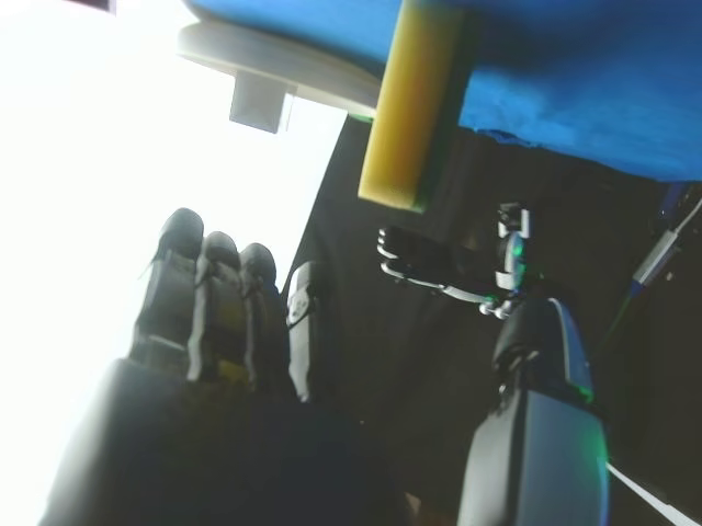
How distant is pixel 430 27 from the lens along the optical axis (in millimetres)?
111

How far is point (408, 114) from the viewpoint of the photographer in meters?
0.12

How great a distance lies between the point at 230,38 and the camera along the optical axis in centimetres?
19.0

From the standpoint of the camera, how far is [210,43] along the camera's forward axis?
19.2 cm
